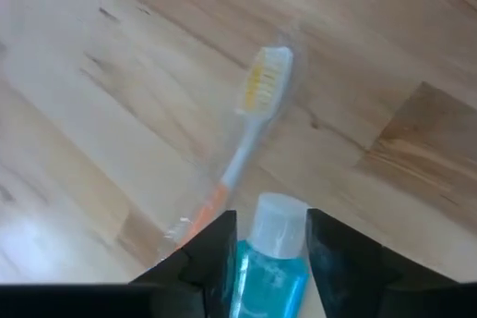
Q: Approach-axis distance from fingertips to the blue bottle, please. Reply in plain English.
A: Projected onto the approach axis, the distance from the fingertips to the blue bottle comes to 0.7 cm.
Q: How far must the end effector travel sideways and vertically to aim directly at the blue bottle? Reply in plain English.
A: Centering the claw on the blue bottle means moving it 0.1 cm to the left and 3.2 cm down.
